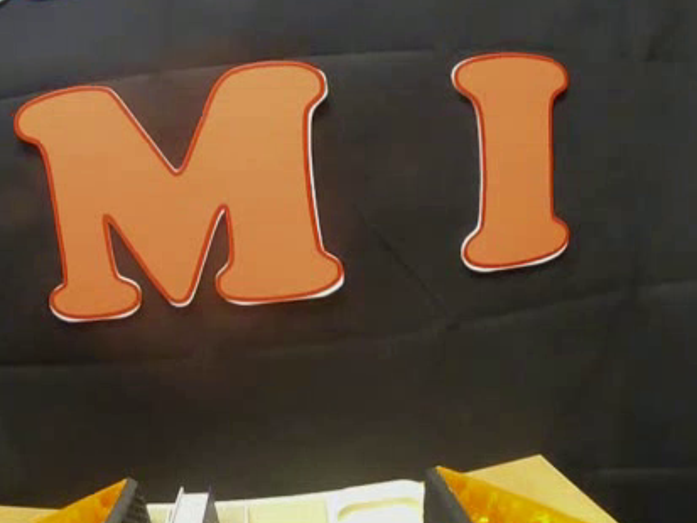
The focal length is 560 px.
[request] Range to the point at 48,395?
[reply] It's 65.2 cm away.
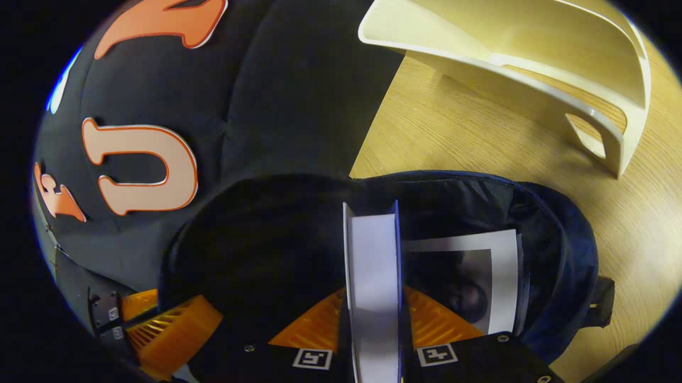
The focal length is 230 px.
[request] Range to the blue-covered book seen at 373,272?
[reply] It's 12.6 cm away.
